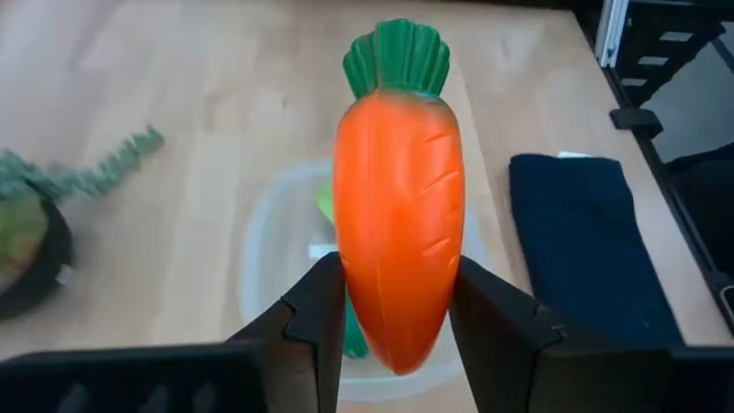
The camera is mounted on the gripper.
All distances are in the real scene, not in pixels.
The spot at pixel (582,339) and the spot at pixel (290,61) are seventeen inches apart.
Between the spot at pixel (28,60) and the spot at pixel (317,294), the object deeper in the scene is the spot at pixel (28,60).
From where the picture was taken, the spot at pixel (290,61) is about sixteen inches away.
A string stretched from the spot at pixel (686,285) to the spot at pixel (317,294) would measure fifteen inches.
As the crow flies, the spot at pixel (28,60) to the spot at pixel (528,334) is twenty-one inches.
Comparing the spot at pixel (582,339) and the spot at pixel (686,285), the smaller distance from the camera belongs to the spot at pixel (582,339).
